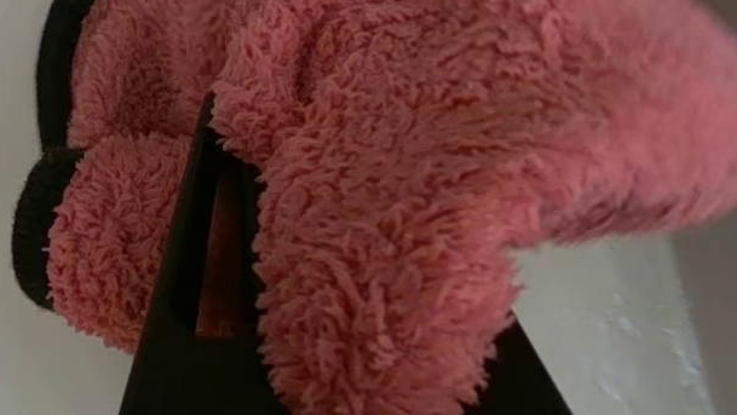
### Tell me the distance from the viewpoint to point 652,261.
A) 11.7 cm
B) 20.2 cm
B) 20.2 cm

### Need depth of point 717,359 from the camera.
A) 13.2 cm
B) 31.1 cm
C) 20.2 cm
C) 20.2 cm

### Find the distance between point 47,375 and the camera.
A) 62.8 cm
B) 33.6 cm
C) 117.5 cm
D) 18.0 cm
D) 18.0 cm

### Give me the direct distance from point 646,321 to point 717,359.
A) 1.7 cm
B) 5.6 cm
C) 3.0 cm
A) 1.7 cm

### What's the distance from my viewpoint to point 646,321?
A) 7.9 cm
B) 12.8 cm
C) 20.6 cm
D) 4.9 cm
C) 20.6 cm

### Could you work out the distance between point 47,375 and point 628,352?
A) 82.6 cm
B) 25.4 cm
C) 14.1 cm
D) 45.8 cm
C) 14.1 cm

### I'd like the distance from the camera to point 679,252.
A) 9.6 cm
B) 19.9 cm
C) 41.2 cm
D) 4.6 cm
B) 19.9 cm

